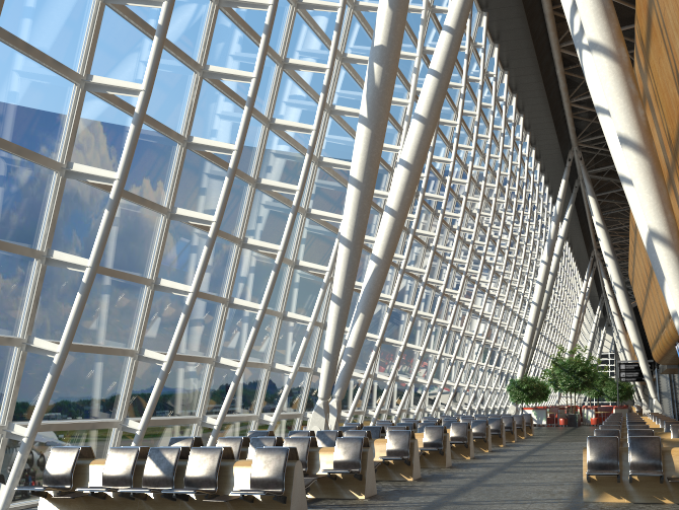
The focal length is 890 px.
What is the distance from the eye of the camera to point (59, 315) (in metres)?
11.9

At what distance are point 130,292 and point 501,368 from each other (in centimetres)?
3555

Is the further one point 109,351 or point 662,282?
point 662,282

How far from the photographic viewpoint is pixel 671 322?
83.1 ft

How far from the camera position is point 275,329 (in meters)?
18.9

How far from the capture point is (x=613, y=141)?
18774 mm

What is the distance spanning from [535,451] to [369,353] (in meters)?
5.53

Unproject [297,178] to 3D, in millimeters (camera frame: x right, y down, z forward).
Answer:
(-856, -1529, 18558)

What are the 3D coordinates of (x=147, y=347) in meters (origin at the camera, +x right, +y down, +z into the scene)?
(-3.04, 1.47, 14.14)

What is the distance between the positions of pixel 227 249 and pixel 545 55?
2235 centimetres

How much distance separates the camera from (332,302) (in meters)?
17.6

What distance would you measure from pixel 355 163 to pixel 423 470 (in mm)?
6126

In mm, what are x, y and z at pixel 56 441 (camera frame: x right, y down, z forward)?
(-3940, 2590, 12282)

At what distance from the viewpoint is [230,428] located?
17.7 metres

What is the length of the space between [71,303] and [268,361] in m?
7.22

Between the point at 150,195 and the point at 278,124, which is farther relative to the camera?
the point at 278,124

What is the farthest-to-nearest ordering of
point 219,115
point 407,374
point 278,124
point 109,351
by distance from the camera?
1. point 407,374
2. point 278,124
3. point 219,115
4. point 109,351

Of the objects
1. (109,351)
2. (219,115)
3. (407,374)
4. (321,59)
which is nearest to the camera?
(109,351)

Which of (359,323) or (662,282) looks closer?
(662,282)

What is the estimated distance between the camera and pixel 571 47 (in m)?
40.1

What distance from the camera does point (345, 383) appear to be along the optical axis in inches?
738

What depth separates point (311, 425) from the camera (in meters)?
17.9

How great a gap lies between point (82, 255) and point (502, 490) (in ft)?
23.1
